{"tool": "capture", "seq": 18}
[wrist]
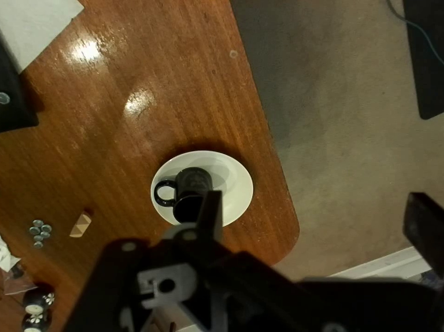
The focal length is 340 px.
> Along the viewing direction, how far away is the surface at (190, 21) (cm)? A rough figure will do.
58 centimetres.
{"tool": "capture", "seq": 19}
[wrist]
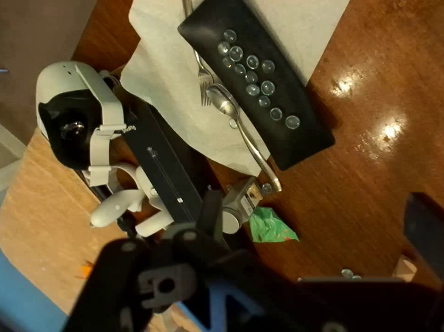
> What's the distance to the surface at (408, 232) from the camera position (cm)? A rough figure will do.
15 centimetres.
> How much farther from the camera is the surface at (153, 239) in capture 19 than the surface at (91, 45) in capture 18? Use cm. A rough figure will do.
13 centimetres.
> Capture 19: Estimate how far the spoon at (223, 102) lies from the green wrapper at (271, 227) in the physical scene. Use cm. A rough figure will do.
23 centimetres.
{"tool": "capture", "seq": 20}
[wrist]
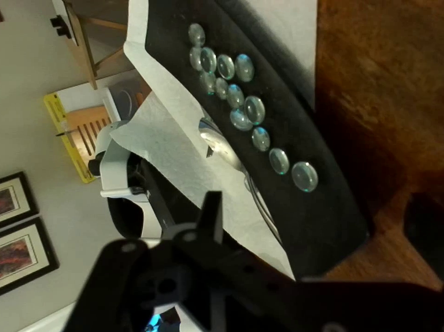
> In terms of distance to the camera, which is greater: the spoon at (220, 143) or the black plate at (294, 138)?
The spoon.
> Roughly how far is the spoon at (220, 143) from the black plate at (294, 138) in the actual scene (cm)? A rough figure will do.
11 centimetres.
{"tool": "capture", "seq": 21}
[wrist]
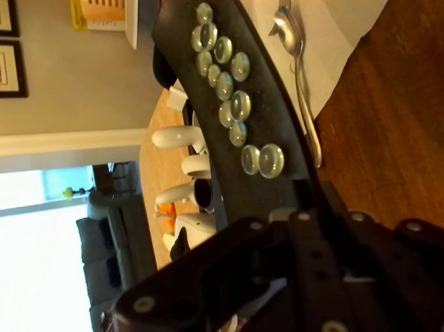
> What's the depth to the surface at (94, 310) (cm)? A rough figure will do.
467 centimetres.
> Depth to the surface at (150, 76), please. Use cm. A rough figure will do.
240 centimetres.
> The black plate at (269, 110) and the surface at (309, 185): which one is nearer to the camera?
The surface at (309, 185).
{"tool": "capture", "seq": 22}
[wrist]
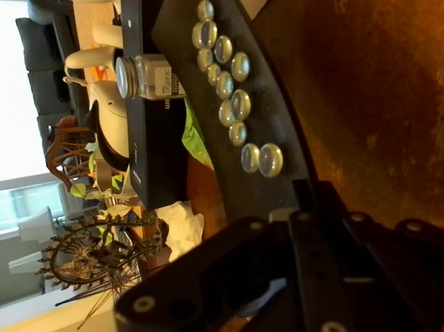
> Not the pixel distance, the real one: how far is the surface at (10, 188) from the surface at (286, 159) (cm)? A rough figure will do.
554 centimetres.
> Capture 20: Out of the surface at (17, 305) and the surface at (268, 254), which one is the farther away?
The surface at (17, 305).
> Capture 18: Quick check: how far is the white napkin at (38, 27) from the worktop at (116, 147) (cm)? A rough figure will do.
24 centimetres.
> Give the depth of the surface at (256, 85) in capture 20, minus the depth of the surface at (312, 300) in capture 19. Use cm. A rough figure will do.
16 centimetres.
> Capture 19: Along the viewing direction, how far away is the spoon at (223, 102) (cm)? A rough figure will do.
52 centimetres.
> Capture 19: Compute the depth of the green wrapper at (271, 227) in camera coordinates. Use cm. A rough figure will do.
59 centimetres.
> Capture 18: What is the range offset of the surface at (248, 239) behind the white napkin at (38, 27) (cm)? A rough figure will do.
31 centimetres.
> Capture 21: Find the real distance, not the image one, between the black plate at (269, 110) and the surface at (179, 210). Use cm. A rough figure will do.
74 centimetres.
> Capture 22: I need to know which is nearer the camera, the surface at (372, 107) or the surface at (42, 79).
The surface at (372, 107).
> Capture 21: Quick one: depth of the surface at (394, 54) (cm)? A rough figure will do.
31 centimetres.
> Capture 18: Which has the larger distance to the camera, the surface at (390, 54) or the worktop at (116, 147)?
The surface at (390, 54).
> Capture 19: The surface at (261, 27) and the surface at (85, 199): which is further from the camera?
The surface at (85, 199).
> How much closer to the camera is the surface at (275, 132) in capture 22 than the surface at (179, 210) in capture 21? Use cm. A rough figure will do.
72 centimetres.
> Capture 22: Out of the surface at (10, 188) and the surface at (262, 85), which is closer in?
The surface at (262, 85).
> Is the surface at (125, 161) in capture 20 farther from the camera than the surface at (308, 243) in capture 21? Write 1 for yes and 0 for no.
1
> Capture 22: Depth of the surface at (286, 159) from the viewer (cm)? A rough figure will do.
17 centimetres.
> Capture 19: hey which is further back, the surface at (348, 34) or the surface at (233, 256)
The surface at (348, 34).
